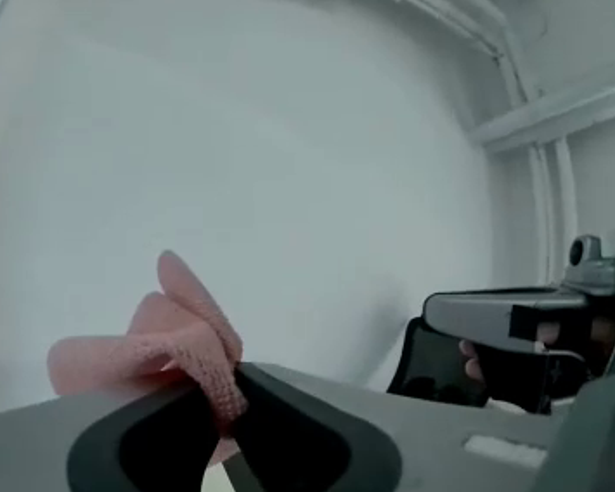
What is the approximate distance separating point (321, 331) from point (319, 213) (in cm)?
53.1

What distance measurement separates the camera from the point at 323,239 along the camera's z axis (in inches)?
47.73

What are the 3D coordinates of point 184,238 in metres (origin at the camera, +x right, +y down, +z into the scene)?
(-0.483, -0.028, 0.956)

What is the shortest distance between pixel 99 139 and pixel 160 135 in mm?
272

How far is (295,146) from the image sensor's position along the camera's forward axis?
118.2 cm

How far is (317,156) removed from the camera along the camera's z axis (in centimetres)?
122.7

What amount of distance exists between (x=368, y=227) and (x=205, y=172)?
2.667 feet

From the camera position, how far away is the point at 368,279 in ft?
4.28

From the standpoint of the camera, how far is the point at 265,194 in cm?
111.0

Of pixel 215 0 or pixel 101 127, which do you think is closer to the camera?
pixel 101 127

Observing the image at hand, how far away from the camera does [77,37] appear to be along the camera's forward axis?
2.426 ft

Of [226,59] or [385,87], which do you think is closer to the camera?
[226,59]

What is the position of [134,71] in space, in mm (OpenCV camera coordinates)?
(-752, -823, 877)

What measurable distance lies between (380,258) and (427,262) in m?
0.33

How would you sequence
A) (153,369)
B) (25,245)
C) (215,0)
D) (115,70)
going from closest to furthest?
(153,369) → (25,245) → (115,70) → (215,0)

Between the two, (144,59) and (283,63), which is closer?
(144,59)

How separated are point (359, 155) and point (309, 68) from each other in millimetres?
536

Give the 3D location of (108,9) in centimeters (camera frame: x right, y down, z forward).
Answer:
(-96.1, -129.3, 80.4)

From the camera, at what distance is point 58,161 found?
0.73 metres

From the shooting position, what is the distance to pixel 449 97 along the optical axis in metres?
1.69

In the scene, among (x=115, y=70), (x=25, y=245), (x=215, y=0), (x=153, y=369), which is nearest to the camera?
(x=153, y=369)

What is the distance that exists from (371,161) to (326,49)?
0.70 metres

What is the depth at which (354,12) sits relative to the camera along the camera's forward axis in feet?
4.70
